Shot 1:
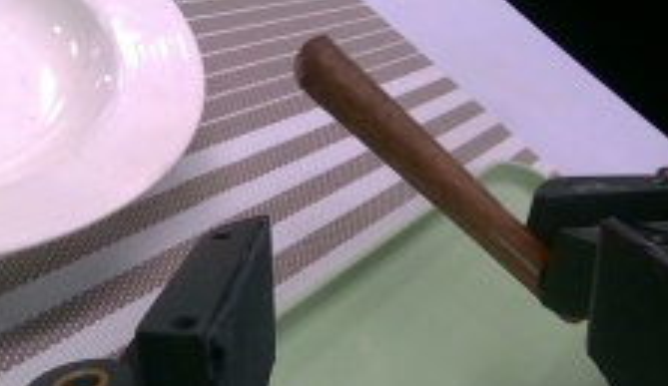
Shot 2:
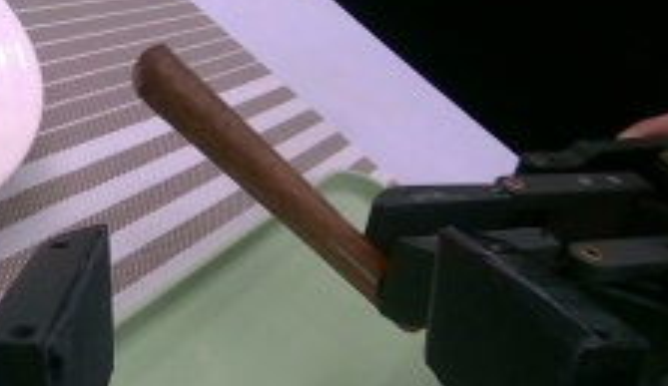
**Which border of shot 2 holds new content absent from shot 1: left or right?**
right

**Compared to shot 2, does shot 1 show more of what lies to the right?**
no

